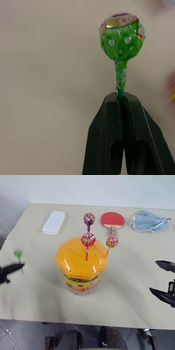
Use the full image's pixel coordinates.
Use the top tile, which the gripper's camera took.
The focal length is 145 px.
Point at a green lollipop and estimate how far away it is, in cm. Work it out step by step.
Location: (122, 36)
Edges: (108, 57), (143, 43)
Size in the image = sqrt((143 - 108)**2 + (57 - 43)**2) = 38 px
Real size ~ 2.2 cm
Depth = focal length * real size / size in the image = 145 * 2.2 / 38 = 8.4 cm
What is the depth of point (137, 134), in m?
0.060
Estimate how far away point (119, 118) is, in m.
0.066
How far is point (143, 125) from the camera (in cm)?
6.4
